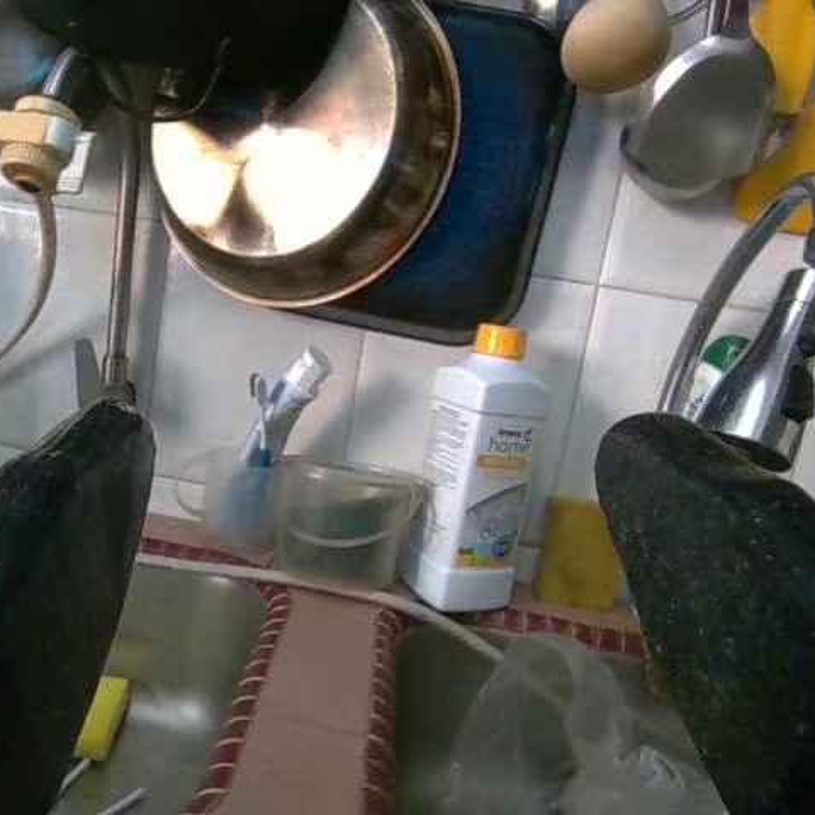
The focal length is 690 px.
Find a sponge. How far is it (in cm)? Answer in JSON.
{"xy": [104, 717], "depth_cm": 54.6}
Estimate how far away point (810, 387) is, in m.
0.365
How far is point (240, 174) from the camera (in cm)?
54.2
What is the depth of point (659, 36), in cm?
47.2
